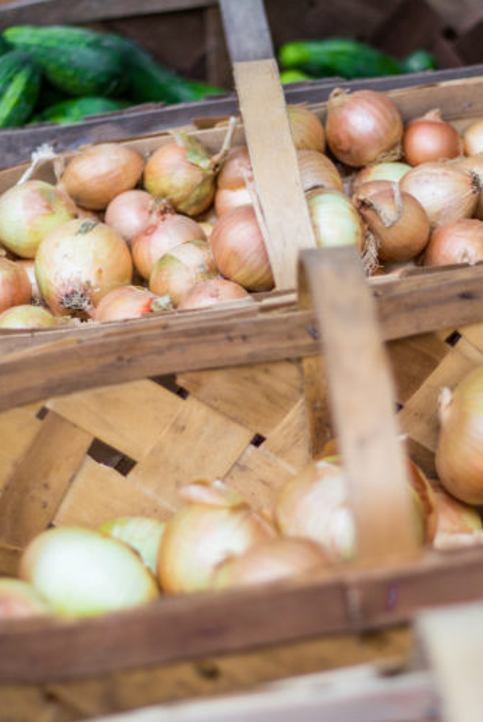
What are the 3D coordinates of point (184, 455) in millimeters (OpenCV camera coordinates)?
(-51, 85, 947)

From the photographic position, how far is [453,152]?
4.03 ft

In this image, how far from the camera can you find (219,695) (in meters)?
0.69

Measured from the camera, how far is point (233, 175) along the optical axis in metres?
1.22

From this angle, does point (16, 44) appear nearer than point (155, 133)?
No

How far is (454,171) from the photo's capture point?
116cm

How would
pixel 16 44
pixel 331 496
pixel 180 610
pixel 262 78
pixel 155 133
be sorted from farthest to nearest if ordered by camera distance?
pixel 16 44, pixel 155 133, pixel 262 78, pixel 331 496, pixel 180 610

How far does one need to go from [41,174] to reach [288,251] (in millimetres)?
430

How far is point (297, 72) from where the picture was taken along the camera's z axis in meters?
1.50

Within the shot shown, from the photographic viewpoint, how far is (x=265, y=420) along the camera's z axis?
949mm

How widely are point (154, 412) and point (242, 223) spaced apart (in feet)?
0.80

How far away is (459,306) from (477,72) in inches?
18.9

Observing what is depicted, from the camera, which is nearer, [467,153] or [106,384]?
[106,384]

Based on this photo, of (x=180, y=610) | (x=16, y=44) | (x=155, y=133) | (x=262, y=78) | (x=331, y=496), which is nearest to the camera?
(x=180, y=610)

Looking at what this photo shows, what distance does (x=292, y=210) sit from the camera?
93 centimetres

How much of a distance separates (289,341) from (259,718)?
365mm

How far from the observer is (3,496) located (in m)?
0.91

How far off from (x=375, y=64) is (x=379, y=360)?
96cm

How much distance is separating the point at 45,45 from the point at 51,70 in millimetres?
34

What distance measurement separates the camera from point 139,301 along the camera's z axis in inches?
41.9

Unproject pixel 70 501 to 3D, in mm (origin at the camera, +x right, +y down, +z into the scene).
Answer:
(-153, 126, 946)

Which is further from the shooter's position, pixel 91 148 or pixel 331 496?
pixel 91 148

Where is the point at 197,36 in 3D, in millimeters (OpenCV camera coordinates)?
(-69, -512, 1639)
